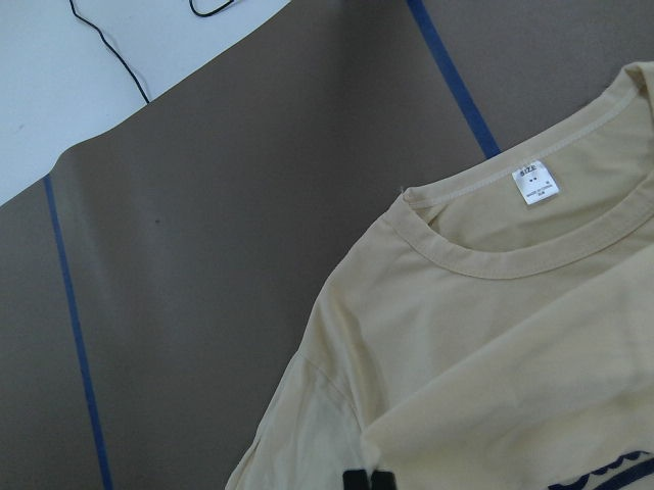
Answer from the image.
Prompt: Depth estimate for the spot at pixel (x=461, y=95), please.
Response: About 13 inches.

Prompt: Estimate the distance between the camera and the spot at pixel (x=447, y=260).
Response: About 12 inches.

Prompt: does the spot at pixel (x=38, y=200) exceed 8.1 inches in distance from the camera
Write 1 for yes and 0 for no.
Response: 1

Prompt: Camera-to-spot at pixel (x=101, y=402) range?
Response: About 16 inches.

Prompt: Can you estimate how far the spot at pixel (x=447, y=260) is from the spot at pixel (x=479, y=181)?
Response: About 2 inches.

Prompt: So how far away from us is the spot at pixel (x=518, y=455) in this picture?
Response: About 10 inches.

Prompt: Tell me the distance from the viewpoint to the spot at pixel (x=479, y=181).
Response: About 12 inches.

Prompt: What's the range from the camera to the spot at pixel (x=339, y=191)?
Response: About 14 inches.

